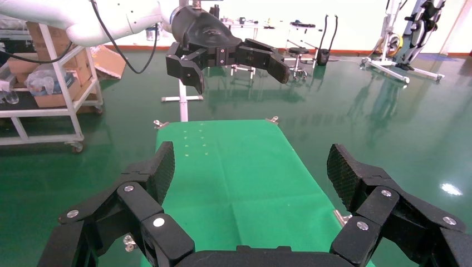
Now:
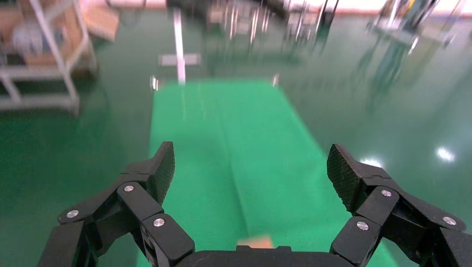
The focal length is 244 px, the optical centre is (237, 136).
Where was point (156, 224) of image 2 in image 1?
on the gripper
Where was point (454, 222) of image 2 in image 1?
on the gripper
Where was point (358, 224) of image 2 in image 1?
on the gripper
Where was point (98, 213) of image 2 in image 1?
on the gripper
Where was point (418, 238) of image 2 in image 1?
on the gripper
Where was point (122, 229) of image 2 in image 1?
on the gripper
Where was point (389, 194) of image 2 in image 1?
on the gripper
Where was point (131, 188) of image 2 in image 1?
on the gripper
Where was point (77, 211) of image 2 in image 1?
on the gripper
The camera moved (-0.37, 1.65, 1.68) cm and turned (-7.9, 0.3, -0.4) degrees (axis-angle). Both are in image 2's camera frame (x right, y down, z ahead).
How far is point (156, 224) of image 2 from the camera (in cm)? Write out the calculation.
Same point in image 1: it moves with the camera, so can't triangulate
Estimated depth ≈ 8.2 cm
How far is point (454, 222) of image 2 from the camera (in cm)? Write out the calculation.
Same point in image 1: it moves with the camera, so can't triangulate
Estimated depth ≈ 8.5 cm
